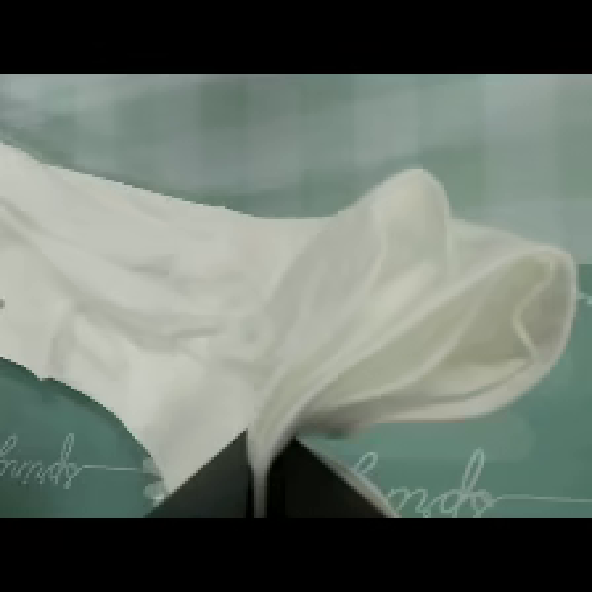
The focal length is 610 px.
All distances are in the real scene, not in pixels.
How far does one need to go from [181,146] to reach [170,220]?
2.21 inches

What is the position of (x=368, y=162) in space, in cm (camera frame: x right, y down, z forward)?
(7.2, -10.7, 38.9)

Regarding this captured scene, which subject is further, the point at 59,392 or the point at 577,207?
the point at 59,392

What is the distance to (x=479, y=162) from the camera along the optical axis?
14.19 inches

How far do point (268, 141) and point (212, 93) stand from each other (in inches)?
2.37

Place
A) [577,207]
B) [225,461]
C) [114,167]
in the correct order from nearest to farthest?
[225,461]
[577,207]
[114,167]

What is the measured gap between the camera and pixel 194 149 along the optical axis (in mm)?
446

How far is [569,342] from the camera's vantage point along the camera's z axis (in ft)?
1.124

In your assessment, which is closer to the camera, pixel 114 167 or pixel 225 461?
pixel 225 461

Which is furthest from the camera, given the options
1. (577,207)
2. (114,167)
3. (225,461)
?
(114,167)

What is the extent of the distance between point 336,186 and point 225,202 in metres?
0.084

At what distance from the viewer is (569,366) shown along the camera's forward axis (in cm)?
34.2

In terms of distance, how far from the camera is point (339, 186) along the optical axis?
0.397m

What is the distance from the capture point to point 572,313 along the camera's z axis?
1.094 feet

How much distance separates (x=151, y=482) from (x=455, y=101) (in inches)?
13.19

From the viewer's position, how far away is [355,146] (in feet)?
1.289

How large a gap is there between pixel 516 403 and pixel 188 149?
284 mm

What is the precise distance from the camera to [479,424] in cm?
36.2

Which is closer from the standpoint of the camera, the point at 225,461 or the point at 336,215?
the point at 225,461

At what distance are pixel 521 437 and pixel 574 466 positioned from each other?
0.030 meters

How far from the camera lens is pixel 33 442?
0.510 m

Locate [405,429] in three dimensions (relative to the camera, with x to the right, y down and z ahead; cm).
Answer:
(9.3, 6.3, 38.0)

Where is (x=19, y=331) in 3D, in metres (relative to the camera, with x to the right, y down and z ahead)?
(-0.194, 0.002, 0.497)
